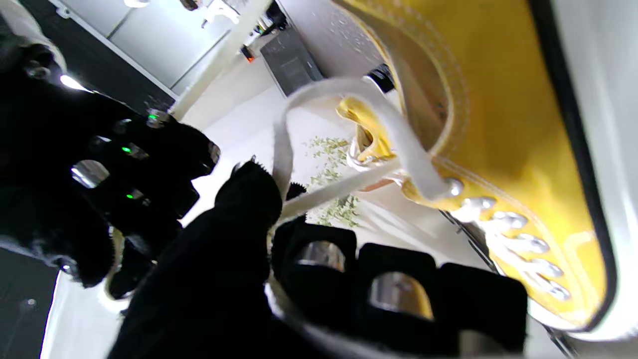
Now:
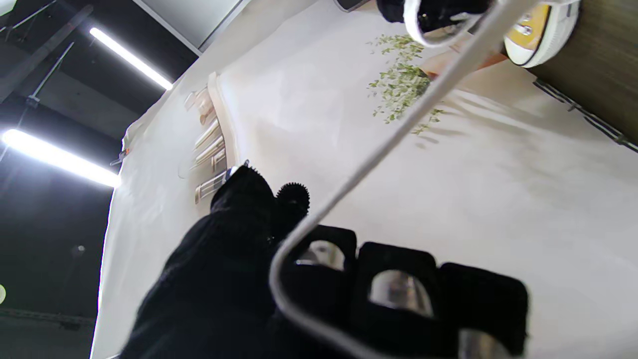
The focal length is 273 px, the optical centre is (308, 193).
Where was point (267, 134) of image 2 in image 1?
hidden
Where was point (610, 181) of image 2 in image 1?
hidden
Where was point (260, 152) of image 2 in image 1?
hidden
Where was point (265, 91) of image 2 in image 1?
[212, 181]
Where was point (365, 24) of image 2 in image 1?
[302, 123]
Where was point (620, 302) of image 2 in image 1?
out of view
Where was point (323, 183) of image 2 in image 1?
hidden
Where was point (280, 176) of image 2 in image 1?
hidden
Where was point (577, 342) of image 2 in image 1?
out of view
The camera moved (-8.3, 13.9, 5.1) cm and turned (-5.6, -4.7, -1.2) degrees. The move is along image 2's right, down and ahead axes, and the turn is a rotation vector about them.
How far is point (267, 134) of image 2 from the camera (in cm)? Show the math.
Same point in image 1: hidden, so can't triangulate
Estimated depth ≈ 58.9 cm
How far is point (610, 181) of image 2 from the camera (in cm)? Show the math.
Same point in image 1: hidden, so can't triangulate
Estimated depth ≈ 30.3 cm
